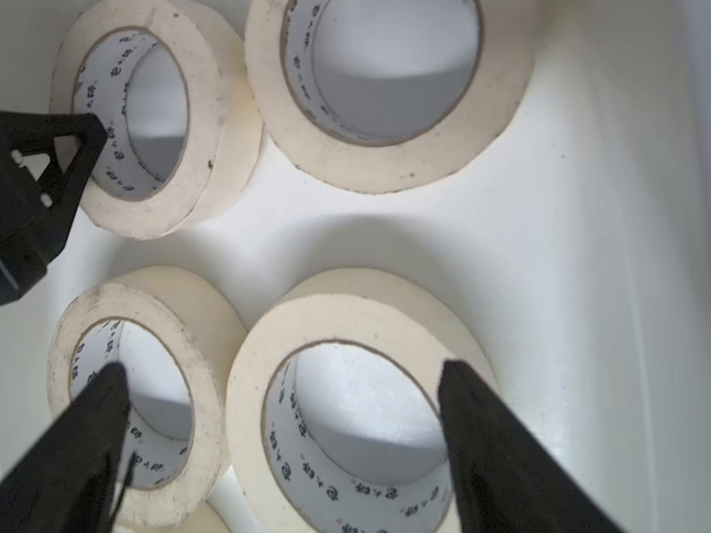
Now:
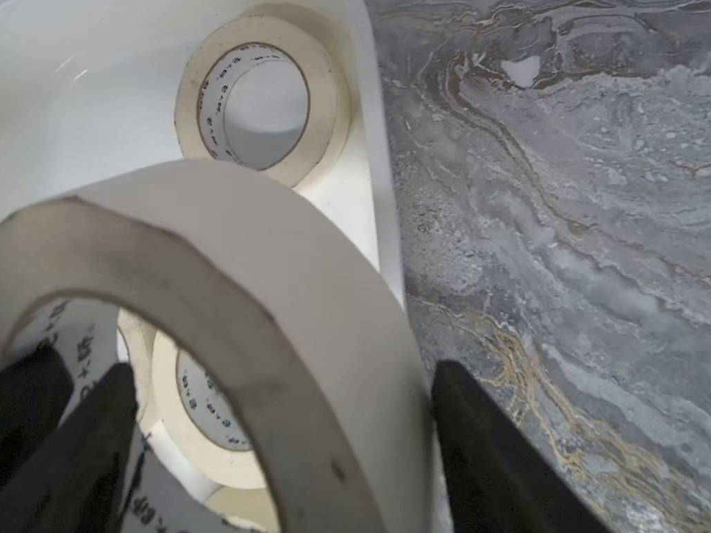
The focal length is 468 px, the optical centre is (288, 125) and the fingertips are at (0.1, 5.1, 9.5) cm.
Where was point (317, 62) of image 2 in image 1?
out of view
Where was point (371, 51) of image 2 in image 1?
out of view
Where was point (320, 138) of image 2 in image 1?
[506, 90]
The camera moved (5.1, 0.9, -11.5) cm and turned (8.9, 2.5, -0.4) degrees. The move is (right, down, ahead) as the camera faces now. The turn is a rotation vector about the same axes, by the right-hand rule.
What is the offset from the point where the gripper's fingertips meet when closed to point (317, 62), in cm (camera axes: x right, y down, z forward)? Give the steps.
Same point in image 1: out of view, so can't triangulate
Estimated depth ≈ 29.0 cm
Right of the camera ≈ 1.8 cm
Down from the camera ≈ -3.7 cm
Offset = (right, down, depth) - fingertips = (1.8, -3.7, 29.0) - (0.1, 5.1, 9.5) = (1.7, -8.8, 19.5) cm
Is that point where the fingertips would close? no
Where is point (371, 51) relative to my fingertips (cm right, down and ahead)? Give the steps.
Same point in image 1: out of view, so can't triangulate
Estimated depth ≈ 23.1 cm
Right of the camera ≈ 4.1 cm
Down from the camera ≈ -3.4 cm
Offset = (right, down, depth) - fingertips = (4.1, -3.4, 23.1) - (0.1, 5.1, 9.5) = (4.0, -8.5, 13.6) cm
Is that point where the fingertips would close? no
